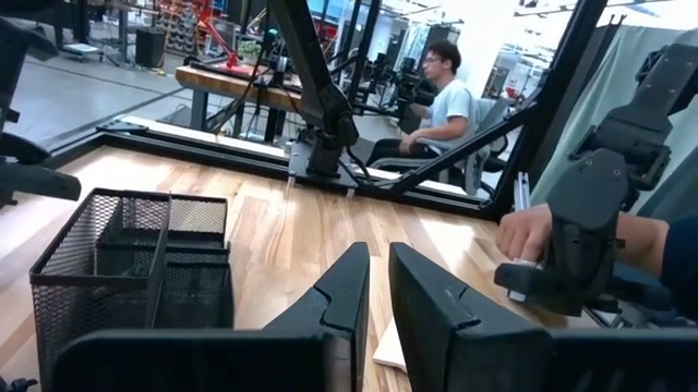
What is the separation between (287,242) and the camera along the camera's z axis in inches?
17.63

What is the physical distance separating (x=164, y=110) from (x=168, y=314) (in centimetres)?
381.5

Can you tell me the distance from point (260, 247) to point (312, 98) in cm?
29.2

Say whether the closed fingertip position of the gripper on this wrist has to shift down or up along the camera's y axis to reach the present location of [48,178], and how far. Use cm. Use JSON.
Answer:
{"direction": "up", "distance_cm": 3.8}

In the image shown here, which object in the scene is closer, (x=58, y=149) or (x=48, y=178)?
(x=48, y=178)

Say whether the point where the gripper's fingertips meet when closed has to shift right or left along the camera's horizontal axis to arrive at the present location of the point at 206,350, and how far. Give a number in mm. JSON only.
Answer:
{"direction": "left", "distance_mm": 24}

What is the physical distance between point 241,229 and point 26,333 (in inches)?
9.01

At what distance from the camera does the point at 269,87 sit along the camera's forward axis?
155.3 centimetres

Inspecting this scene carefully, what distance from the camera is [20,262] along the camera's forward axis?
0.305 m

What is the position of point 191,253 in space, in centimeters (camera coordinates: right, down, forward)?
(-14.2, 4.8, 31.2)

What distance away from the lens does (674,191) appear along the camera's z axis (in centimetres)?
157.9

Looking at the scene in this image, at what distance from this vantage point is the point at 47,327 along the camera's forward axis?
0.190m

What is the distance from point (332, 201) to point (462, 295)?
52.8cm

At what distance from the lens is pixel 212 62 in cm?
167.5

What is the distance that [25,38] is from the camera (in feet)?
0.943

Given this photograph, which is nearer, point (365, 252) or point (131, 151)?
point (365, 252)

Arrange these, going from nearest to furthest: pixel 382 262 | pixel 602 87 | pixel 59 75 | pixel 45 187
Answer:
pixel 45 187, pixel 382 262, pixel 602 87, pixel 59 75

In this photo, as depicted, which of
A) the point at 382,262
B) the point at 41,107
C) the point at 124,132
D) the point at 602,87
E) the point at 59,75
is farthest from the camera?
the point at 59,75

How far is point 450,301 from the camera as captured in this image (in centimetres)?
6.8

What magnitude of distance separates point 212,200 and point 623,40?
3073mm

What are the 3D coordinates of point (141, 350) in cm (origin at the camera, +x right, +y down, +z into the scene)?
(-2.1, 1.5, 3.5)

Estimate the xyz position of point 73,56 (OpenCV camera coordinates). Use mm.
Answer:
(-3582, -1846, 4507)

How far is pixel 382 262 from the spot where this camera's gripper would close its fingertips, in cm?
35.8

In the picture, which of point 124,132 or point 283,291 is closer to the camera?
point 283,291

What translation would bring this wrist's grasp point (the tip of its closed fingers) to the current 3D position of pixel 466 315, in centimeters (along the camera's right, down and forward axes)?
(1.0, 0.2, -4.7)

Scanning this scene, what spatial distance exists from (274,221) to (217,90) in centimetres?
121.4

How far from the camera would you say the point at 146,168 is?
535 millimetres
